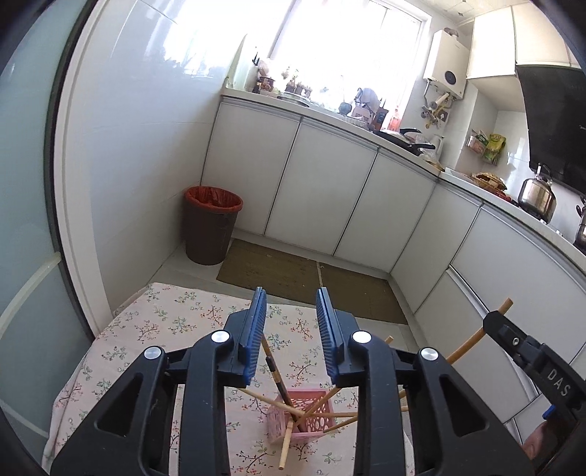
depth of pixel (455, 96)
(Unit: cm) 112.2 centimetres
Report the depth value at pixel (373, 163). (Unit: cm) 101.7 centimetres
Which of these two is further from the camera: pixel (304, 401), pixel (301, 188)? Pixel (301, 188)
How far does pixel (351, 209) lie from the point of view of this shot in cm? 113.5 centimetres
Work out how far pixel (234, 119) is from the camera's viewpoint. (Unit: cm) 93.0 centimetres
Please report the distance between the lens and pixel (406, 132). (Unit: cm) 115.6 centimetres
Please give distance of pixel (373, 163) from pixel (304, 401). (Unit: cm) 103.7 centimetres
